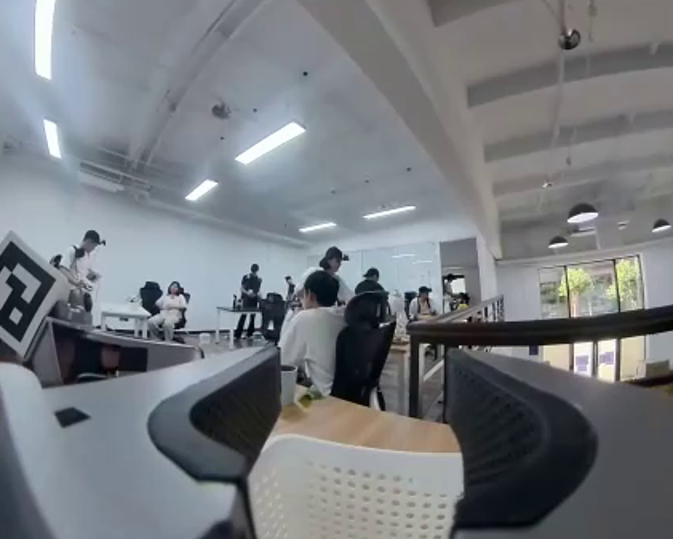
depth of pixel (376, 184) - 5.28 metres
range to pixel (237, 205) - 6.36 metres
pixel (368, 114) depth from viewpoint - 3.04 metres
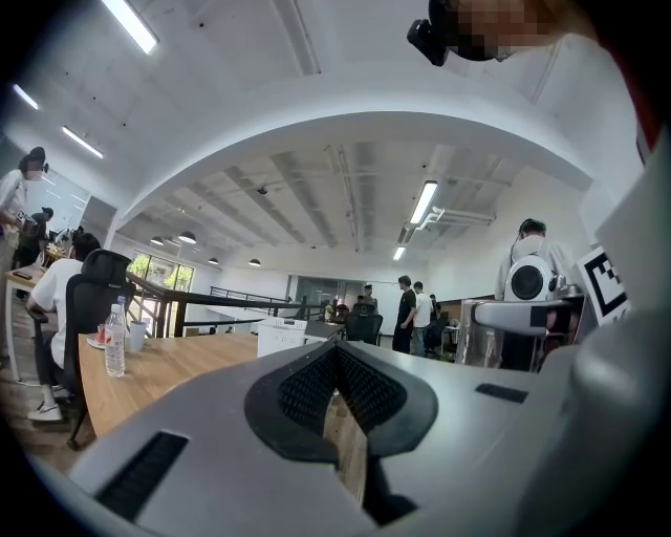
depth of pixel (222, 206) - 4.21 metres
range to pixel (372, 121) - 0.73 metres
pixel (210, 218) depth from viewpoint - 4.91 metres
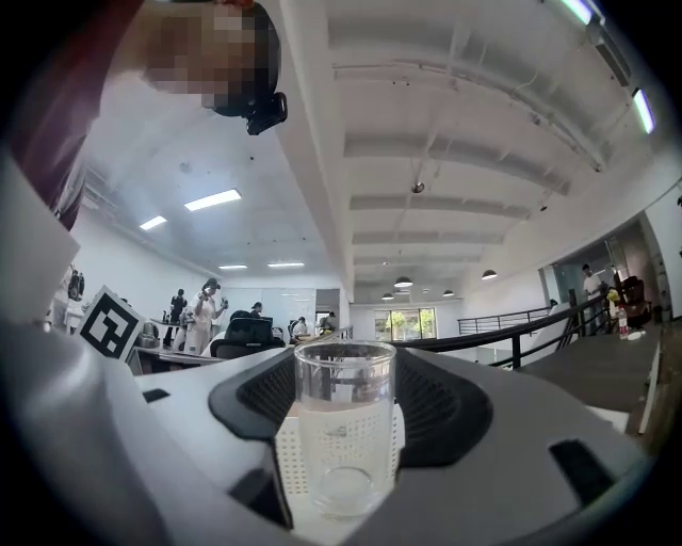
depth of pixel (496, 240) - 4.20 metres
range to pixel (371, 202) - 3.39 metres
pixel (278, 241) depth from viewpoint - 5.01 metres
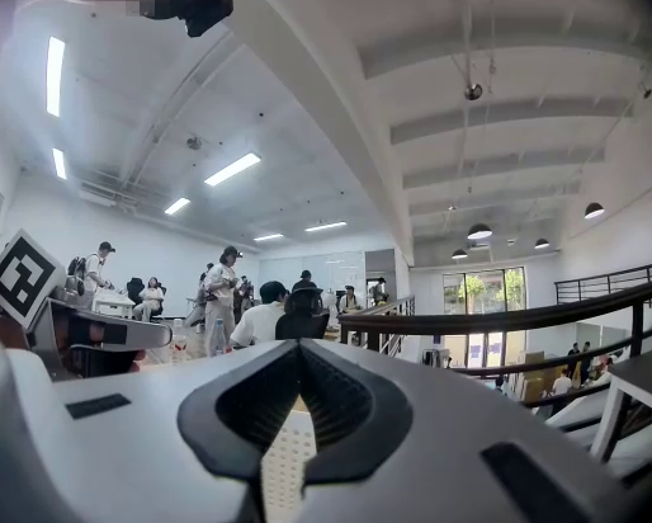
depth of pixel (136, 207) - 3.90 metres
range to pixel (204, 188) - 4.17 metres
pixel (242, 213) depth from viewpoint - 5.85 metres
